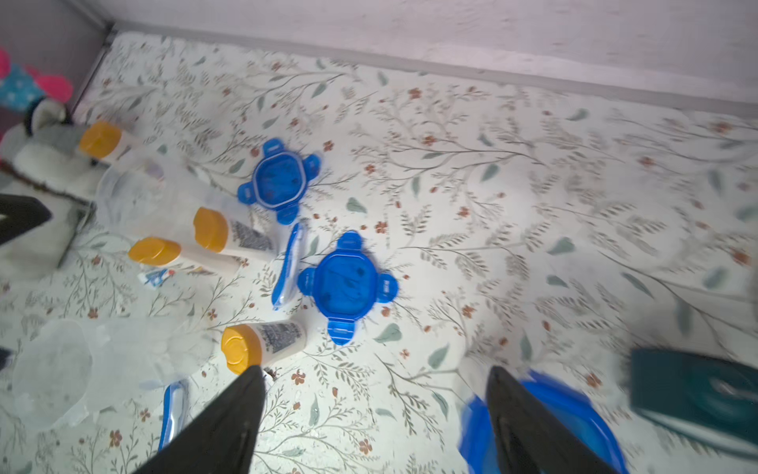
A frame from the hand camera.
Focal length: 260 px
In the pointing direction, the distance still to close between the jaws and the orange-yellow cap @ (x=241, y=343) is 9.9 centimetres.
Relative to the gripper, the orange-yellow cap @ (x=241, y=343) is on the left.
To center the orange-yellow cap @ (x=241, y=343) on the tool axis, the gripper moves 11.7 centimetres to the left and 9.2 centimetres down.
